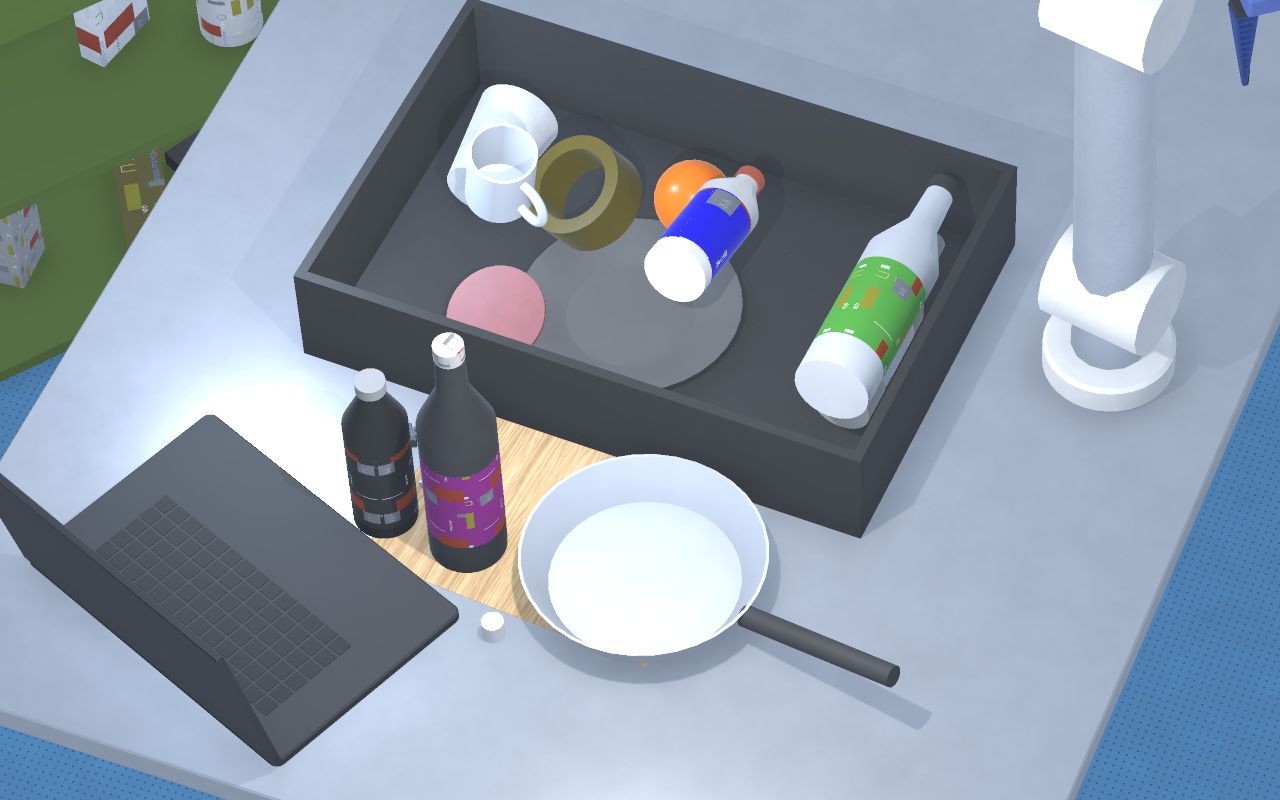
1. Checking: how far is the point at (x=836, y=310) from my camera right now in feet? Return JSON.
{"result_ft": 16.6}
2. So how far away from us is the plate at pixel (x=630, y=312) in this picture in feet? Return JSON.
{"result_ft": 17.2}
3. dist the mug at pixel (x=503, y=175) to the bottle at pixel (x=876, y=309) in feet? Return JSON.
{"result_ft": 1.4}
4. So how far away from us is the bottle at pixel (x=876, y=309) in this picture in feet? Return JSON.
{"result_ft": 16.6}
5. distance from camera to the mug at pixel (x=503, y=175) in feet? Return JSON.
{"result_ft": 17.3}
